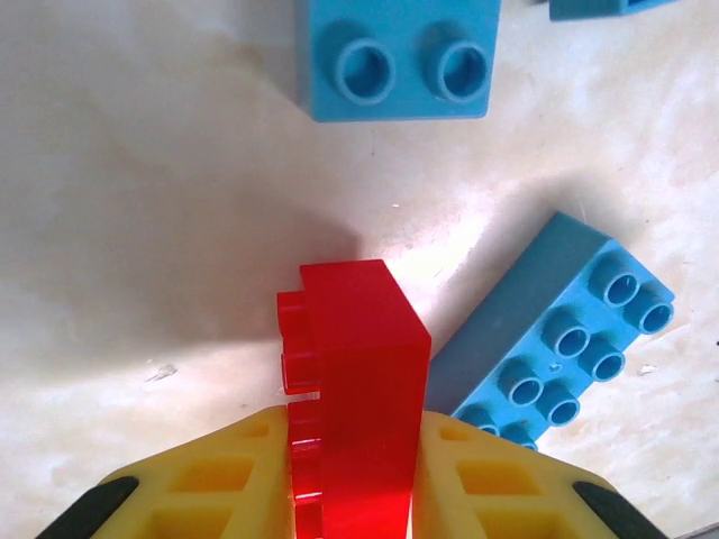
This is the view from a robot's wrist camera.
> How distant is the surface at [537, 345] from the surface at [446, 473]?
~51 millimeters
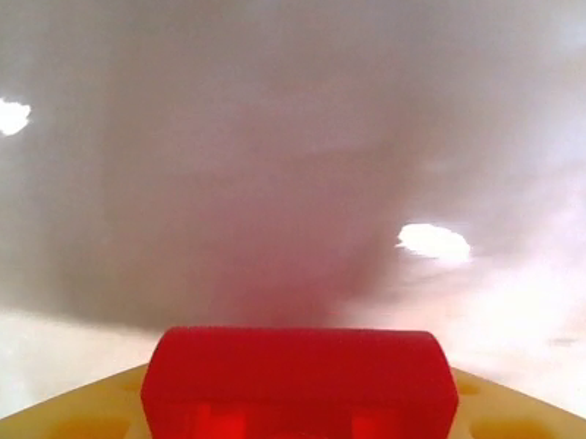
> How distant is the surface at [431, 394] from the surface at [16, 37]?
~65 millimeters
